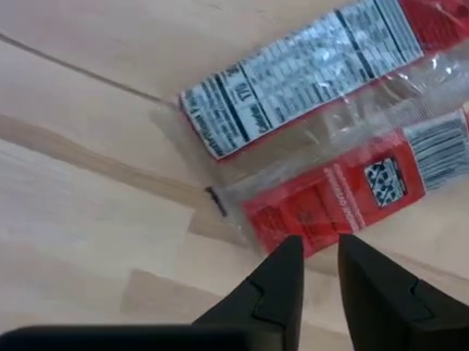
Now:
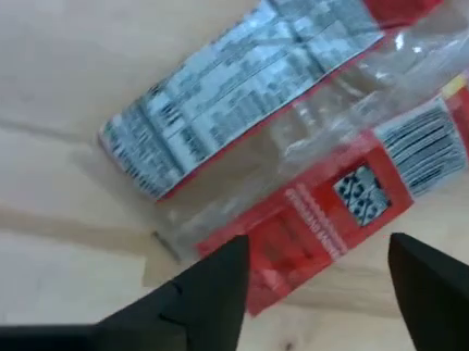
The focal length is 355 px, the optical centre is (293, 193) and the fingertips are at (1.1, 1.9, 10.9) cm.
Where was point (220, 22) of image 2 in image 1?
[293, 23]
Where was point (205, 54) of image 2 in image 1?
[279, 47]
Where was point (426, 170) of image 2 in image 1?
[440, 168]
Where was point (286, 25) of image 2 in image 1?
[348, 34]
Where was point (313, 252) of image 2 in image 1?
[338, 223]
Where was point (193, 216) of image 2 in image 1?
[246, 177]
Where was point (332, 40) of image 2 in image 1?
[383, 52]
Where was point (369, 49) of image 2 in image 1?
[411, 64]
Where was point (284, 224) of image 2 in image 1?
[319, 195]
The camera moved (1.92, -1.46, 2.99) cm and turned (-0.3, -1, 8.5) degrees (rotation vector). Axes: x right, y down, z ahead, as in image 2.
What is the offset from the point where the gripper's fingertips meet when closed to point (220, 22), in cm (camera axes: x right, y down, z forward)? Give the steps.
Same point in image 1: (293, 23)
Lens distortion: small
With the camera's turn undone = (293, 23) rotated by (0.3, 1, -8.5) degrees = (274, 22)
Shift in x = 274 - 220 = 54 px
Pixels from centre = 274 - 293 = -19 px
Depth = (focal length * move right - pixels from centre * move ahead) / shift = (355 * 1.92 - (-19) * 2.99) / 54 = (681.6 - (-56.81)) / 54 = 738.41 / 54 = 13.7 cm
Right of the camera = (x - centre x) * depth / focal length = (220 - 293) * 13.7 / 355 = -2.8 cm
Down from the camera = (y - centre y) * depth / focal length = (22 - 193) * 13.7 / 355 = -6.6 cm
From the fingertips = (right, down, depth) - fingertips = (-2.8, -6.6, 13.7) - (1.1, 1.9, 10.9) = (-3.9, -8.5, 2.8) cm
Is that point where the fingertips would close? no
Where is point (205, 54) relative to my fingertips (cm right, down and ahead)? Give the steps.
Same point in image 1: (279, 47)
Lens distortion: small
With the camera's turn undone = (279, 47) rotated by (0.3, 1, -8.5) degrees = (264, 48)
Shift in x = 264 - 205 = 59 px
Pixels from centre = 264 - 293 = -29 px
Depth = (focal length * move right - pixels from centre * move ahead) / shift = (355 * 1.92 - (-29) * 2.99) / 59 = (681.6 - (-86.71)) / 59 = 768.31 / 59 = 13.0 cm
Right of the camera = (x - centre x) * depth / focal length = (205 - 293) * 13.0 / 355 = -3.2 cm
Down from the camera = (y - centre y) * depth / focal length = (54 - 193) * 13.0 / 355 = -5.1 cm
From the fingertips = (right, down, depth) - fingertips = (-3.2, -5.1, 13.0) - (1.1, 1.9, 10.9) = (-4.3, -7.0, 2.1) cm
Is that point where the fingertips would close? no
